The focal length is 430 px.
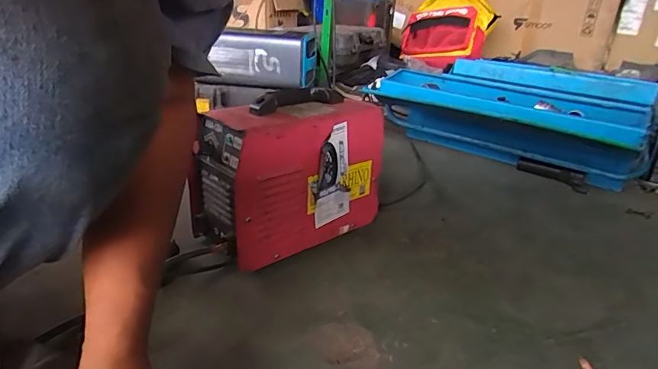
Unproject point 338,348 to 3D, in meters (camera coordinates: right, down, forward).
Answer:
(0.011, 0.183, 0.482)

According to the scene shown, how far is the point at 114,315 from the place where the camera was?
0.994 ft

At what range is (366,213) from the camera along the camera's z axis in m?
0.708

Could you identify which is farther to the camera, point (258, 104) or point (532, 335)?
point (258, 104)

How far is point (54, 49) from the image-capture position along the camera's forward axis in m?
0.144

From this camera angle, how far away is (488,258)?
27.41 inches

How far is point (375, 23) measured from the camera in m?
1.681

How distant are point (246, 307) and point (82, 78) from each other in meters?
0.423

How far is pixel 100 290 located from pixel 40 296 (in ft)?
0.933

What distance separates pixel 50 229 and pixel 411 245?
1.833 ft

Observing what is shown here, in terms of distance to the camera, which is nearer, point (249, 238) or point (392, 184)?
point (249, 238)

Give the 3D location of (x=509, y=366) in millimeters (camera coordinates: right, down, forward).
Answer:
(196, 198, 472)

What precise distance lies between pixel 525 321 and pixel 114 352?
46.9cm

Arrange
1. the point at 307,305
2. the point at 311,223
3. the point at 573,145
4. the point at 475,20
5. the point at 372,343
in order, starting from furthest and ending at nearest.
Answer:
1. the point at 475,20
2. the point at 573,145
3. the point at 311,223
4. the point at 307,305
5. the point at 372,343

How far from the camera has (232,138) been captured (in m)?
0.551

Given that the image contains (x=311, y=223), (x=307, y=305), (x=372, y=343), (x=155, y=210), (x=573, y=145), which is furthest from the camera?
(x=573, y=145)

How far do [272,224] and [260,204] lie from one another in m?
0.037

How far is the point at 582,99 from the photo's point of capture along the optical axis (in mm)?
1001

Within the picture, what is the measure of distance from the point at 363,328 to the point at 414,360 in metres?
0.069

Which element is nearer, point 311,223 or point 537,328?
point 537,328

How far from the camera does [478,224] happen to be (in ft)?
2.557

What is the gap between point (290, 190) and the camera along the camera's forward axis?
0.586 metres

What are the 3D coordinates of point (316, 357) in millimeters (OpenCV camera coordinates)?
(-14, 186, 467)
